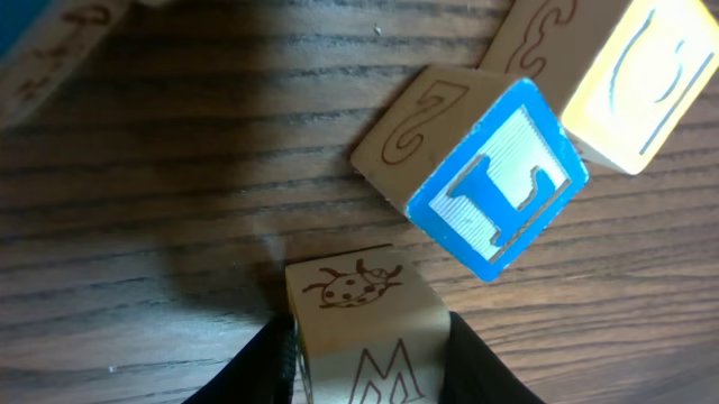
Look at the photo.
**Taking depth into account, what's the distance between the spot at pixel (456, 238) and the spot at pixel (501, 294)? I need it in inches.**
2.8

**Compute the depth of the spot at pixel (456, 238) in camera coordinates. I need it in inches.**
2.7

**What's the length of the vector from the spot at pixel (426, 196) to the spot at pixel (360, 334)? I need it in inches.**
1.3

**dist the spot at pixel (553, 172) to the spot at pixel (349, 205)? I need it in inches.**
1.8

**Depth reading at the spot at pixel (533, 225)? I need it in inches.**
2.9

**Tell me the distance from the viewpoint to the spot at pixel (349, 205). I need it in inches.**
3.7

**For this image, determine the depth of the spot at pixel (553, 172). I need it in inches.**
2.7

